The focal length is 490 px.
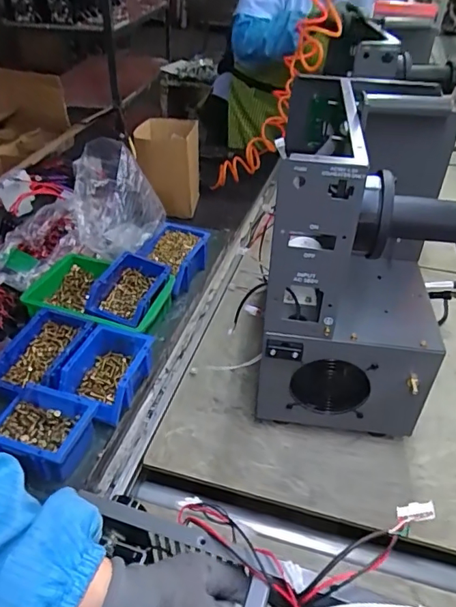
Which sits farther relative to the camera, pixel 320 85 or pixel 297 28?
pixel 297 28

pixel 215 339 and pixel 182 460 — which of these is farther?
pixel 215 339

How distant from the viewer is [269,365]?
28.11 inches

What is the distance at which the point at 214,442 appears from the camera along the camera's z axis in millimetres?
761

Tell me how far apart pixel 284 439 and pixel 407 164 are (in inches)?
19.07

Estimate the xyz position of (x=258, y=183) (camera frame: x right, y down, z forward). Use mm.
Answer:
(86, -340, 1374)

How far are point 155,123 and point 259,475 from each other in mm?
924

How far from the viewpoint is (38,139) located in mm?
1802

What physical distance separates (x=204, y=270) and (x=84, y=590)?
823 millimetres

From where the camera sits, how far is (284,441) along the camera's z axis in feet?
2.541

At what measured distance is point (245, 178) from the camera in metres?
1.381

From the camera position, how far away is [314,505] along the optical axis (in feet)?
2.260

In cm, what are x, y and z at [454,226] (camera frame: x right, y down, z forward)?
(26.8, -9.2, 57.7)

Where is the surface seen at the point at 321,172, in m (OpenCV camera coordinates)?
(0.098, -0.139, 0.514)

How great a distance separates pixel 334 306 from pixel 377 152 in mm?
295

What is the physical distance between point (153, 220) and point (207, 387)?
36.4 centimetres

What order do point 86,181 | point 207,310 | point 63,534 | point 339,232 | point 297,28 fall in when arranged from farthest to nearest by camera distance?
point 297,28
point 207,310
point 86,181
point 339,232
point 63,534

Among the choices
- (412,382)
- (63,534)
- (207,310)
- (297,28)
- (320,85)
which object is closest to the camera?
(63,534)

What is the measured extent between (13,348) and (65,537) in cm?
55.4

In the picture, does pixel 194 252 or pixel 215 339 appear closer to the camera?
pixel 215 339

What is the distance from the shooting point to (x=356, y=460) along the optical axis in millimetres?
756

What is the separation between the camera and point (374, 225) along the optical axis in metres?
0.575

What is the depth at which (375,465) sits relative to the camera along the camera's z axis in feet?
2.464
